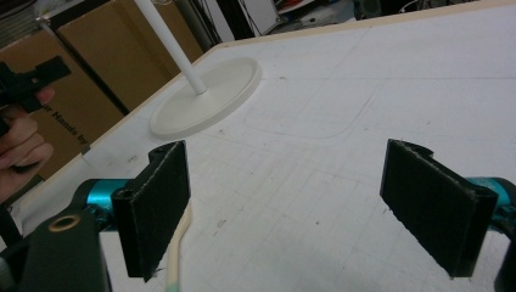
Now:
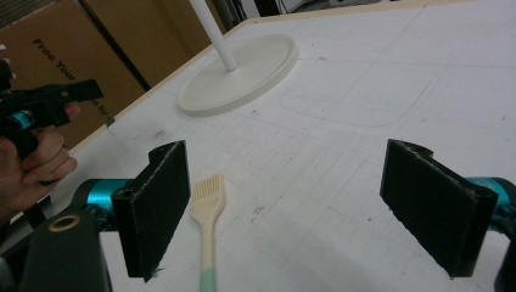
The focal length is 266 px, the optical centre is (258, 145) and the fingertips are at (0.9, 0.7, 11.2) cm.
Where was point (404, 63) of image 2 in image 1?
[352, 79]
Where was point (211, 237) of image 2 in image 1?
[176, 254]
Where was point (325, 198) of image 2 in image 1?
[280, 207]
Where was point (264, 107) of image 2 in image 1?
[230, 126]
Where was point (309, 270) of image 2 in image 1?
[264, 275]
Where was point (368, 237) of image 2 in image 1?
[315, 239]
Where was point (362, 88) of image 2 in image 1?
[315, 103]
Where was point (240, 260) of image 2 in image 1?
[203, 272]
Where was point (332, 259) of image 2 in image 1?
[284, 262]
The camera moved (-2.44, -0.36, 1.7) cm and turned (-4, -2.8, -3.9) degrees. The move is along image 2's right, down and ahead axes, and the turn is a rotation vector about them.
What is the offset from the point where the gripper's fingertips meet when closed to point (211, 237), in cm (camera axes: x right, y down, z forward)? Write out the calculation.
In image 1: (176, 254)
Lens distortion: small
Corrected for the turn = (176, 254) rotated by (4, 2.8, 3.9) degrees = (186, 226)
Disparity in x = 186 - 211 = -25 px
Pixels from centre = 186 - 258 = -72 px
Depth = (focal length * move right - pixels from centre * move ahead) / disparity = (266 * (-2.44) - (-72) * 1.7) / (-25) = (-649.04 - (-122.4)) / (-25) = -526.64 / (-25) = 21.1 cm
Right of the camera = (x - centre x) * depth / focal length = (211 - 258) * 21.1 / 266 = -3.7 cm
Down from the camera = (y - centre y) * depth / focal length = (237 - 145) * 21.1 / 266 = 7.3 cm
From the fingertips = (right, down, depth) - fingertips = (-3.7, 7.3, 21.1) - (0.9, 0.7, 11.2) = (-4.6, 6.6, 9.9) cm
Would closing now pinch that exact spot? no
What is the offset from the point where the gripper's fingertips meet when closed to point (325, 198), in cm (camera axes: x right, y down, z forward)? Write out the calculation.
In image 1: (280, 207)
Lens distortion: small
Corrected for the turn = (280, 207) rotated by (4, 2.8, 3.9) degrees = (289, 190)
Disparity in x = 289 - 325 = -36 px
Pixels from centre = 289 - 258 = 31 px
Depth = (focal length * move right - pixels from centre * move ahead) / disparity = (266 * (-2.44) - 31 * 1.7) / (-36) = (-649.04 - 52.7) / (-36) = -701.74 / (-36) = 19.5 cm
Right of the camera = (x - centre x) * depth / focal length = (325 - 258) * 19.5 / 266 = 4.9 cm
Down from the camera = (y - centre y) * depth / focal length = (198 - 145) * 19.5 / 266 = 3.9 cm
From the fingertips = (right, down, depth) - fingertips = (4.9, 3.9, 19.5) - (0.9, 0.7, 11.2) = (4.0, 3.2, 8.3) cm
Would closing now pinch that exact spot? no
